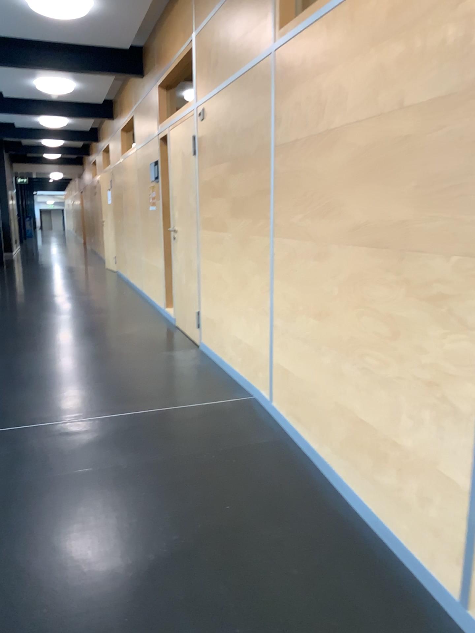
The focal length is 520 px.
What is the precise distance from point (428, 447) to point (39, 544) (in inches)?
59.8

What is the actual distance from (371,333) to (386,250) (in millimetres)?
352

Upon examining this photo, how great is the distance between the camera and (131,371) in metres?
4.00

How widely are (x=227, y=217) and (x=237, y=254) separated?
1.06ft

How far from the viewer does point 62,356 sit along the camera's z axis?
172 inches

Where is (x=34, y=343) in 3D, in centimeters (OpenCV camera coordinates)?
(-182, 31, 474)

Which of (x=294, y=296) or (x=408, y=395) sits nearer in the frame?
(x=408, y=395)

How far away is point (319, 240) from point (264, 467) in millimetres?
1164

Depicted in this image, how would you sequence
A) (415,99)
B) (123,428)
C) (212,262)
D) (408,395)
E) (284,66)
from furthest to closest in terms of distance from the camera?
(212,262), (123,428), (284,66), (408,395), (415,99)

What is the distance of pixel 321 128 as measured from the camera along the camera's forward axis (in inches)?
94.3

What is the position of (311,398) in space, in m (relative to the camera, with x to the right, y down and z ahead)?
(0.39, 0.45, 2.68)

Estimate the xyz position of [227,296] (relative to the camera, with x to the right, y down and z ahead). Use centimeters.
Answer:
(-7, -10, 390)

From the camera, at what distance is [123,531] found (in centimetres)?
214

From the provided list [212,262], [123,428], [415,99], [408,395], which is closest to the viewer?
[415,99]

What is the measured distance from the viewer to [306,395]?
108 inches

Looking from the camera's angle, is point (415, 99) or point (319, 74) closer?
point (415, 99)

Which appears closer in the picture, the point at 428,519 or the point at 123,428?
the point at 428,519

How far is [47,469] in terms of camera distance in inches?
100

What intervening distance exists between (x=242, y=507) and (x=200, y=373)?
1.75 metres

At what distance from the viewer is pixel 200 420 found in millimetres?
3160

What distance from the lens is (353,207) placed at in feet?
7.17

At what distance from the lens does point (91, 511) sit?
2.25m

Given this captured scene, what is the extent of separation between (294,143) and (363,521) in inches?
71.6
